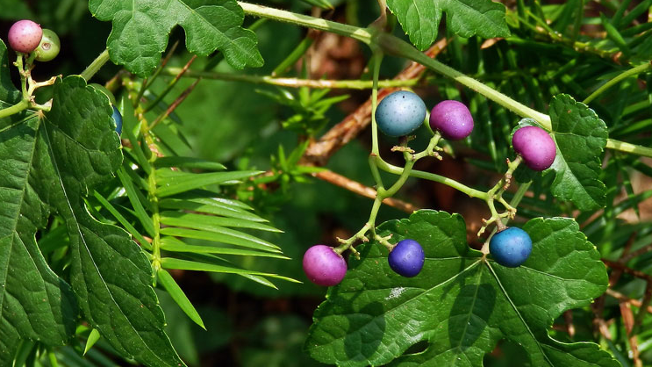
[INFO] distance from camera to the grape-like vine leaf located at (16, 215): 0.195 m
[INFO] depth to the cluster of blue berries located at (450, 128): 0.189 m
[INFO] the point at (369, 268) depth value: 0.191 m
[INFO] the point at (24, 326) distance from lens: 0.192 m
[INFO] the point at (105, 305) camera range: 0.185 m
